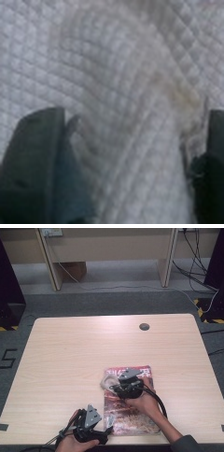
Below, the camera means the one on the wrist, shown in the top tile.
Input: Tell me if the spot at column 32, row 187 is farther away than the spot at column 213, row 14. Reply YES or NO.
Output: NO
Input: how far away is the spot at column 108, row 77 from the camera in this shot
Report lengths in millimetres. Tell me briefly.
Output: It's 97 mm away.
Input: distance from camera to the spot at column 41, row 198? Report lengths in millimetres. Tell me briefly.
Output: Its depth is about 68 mm.
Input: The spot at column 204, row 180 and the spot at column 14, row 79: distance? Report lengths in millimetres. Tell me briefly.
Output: approx 46 mm
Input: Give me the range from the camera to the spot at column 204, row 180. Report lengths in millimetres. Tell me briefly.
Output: Estimated at 90 mm.
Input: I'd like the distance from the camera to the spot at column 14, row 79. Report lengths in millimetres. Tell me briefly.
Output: About 105 mm.
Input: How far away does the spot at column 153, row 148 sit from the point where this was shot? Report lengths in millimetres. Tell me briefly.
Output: Around 87 mm.
